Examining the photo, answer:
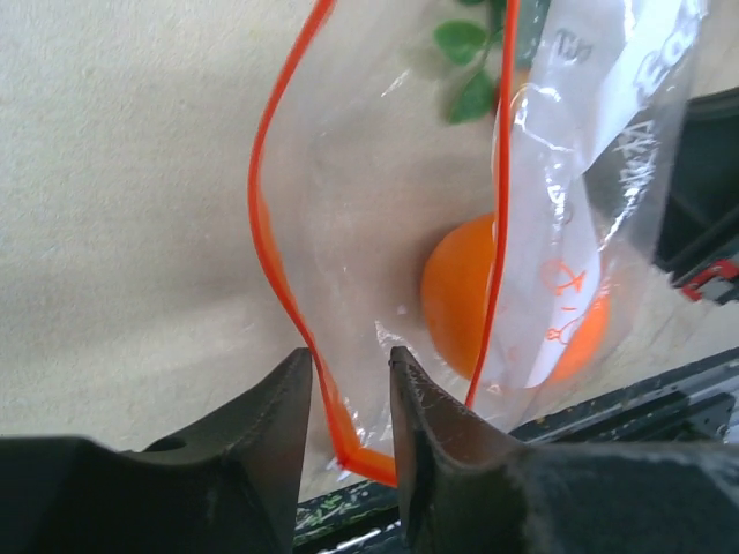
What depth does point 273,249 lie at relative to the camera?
0.17m

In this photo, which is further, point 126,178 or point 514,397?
point 514,397

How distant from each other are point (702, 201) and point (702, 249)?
20 mm

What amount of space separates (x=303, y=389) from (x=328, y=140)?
9.6 centimetres

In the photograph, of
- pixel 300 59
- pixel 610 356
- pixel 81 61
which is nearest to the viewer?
pixel 81 61

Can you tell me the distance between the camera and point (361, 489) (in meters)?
0.24

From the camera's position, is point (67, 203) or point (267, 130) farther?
point (267, 130)

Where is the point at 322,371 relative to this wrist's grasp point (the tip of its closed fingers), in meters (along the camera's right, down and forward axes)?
(-0.015, 0.015, 0.050)

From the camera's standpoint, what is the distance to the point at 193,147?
0.494 ft

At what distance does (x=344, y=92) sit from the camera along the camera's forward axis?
17.0cm

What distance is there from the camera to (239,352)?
18.2 centimetres

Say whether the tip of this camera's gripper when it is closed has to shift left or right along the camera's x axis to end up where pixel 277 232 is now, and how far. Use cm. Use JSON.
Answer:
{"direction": "left", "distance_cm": 3.0}

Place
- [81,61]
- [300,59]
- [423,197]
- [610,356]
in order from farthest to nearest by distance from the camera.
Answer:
[610,356] → [423,197] → [300,59] → [81,61]

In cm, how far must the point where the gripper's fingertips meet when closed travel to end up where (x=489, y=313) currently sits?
5.4

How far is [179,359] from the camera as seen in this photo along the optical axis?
0.561 ft

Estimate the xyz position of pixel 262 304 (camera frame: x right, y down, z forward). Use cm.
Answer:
(-4.5, 0.9, 18.0)

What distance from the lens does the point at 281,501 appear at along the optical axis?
3.80 inches

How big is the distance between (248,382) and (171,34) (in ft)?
0.43

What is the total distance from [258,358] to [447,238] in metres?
0.10

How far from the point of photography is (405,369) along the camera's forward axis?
0.392 feet

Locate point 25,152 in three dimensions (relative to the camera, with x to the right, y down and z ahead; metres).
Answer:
(-0.102, -0.038, 0.130)

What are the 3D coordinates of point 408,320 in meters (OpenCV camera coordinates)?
(0.016, 0.019, 0.219)

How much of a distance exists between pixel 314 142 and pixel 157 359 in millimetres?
101

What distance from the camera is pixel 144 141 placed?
14.3 cm

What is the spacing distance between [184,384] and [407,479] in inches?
4.60

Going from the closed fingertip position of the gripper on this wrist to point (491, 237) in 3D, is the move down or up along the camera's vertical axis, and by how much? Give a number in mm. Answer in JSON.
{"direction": "up", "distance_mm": 42}

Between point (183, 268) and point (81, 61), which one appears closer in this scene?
point (81, 61)
